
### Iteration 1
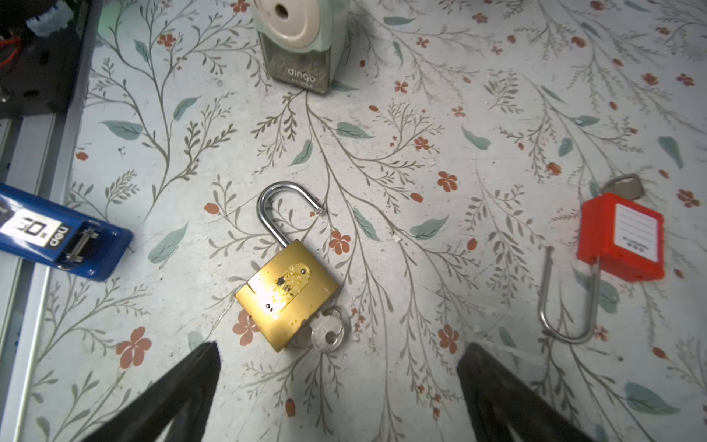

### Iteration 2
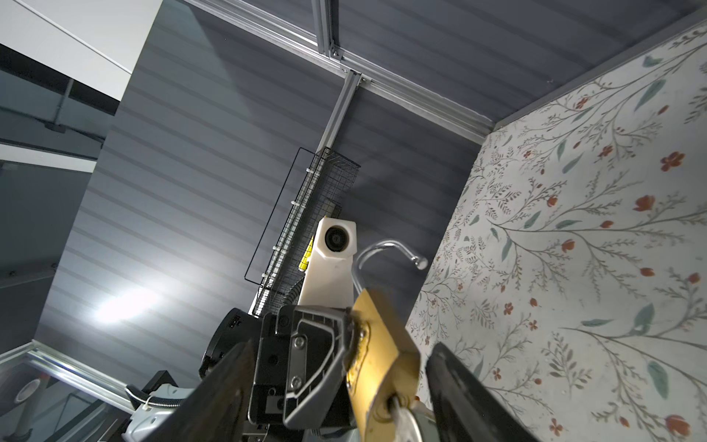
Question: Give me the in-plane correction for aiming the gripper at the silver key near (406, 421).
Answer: 0.024 m right and 0.012 m down, roughly.

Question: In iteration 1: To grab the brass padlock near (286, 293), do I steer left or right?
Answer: For the brass padlock near (286, 293), it's left.

